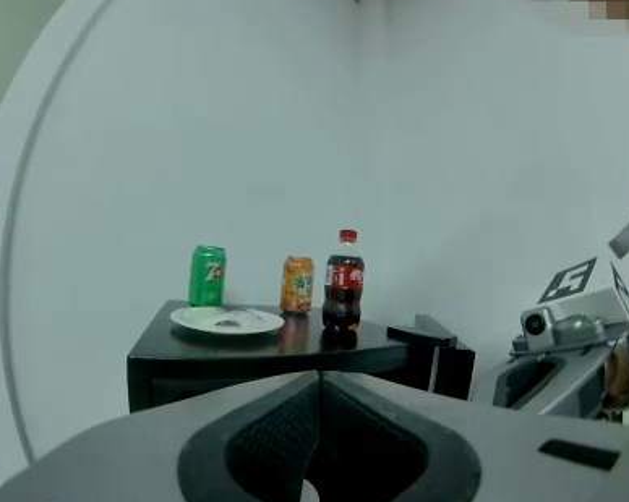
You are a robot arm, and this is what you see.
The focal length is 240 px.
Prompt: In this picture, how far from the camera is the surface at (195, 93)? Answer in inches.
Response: 20.1 in

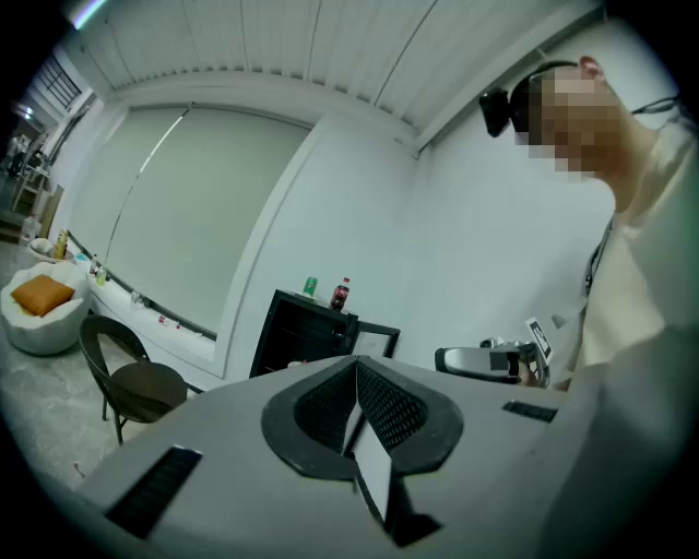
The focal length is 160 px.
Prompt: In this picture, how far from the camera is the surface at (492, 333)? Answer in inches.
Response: 19.0 in

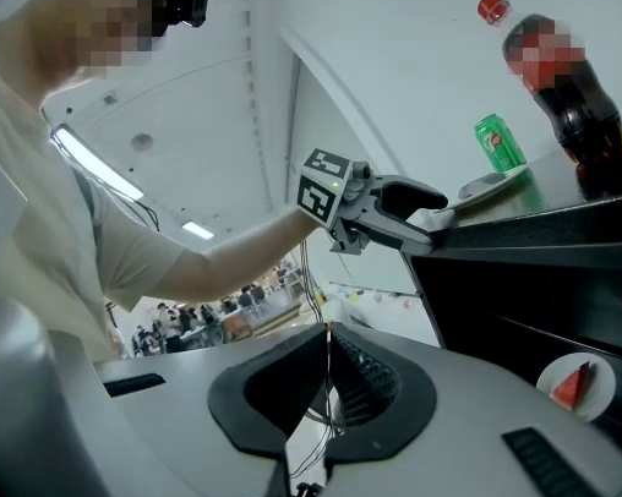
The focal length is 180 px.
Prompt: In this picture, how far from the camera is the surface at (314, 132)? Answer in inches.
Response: 59.4 in

